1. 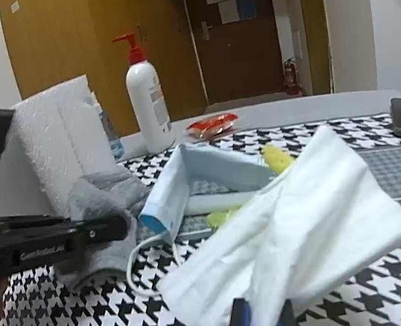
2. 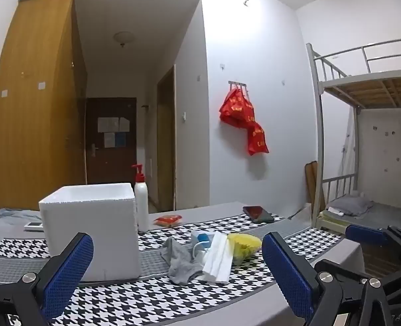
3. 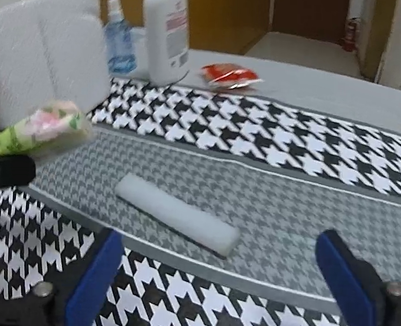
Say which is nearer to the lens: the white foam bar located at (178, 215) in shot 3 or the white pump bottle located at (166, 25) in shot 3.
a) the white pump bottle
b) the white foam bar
b

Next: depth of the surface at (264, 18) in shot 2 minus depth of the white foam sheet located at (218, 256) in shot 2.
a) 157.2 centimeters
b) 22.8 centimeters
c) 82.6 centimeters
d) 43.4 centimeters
a

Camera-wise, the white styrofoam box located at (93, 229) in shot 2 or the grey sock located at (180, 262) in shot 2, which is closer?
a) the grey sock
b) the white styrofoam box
b

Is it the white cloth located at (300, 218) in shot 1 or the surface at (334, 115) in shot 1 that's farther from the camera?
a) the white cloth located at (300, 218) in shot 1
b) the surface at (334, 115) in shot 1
b

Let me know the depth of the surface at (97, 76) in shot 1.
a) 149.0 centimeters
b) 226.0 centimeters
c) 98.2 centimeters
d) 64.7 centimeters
a

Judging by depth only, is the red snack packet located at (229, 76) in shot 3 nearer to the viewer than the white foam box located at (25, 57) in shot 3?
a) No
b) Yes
a

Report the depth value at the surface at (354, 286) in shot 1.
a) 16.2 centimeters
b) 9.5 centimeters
a

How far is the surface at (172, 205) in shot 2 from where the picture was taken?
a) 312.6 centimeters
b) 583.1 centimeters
a

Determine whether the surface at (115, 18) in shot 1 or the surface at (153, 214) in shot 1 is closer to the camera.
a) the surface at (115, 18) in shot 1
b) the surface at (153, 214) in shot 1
b

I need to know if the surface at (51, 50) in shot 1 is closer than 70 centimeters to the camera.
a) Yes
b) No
b

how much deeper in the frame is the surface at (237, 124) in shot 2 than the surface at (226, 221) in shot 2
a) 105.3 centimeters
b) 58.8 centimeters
a

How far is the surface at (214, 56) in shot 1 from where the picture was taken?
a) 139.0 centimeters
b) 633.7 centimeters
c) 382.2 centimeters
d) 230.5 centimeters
c

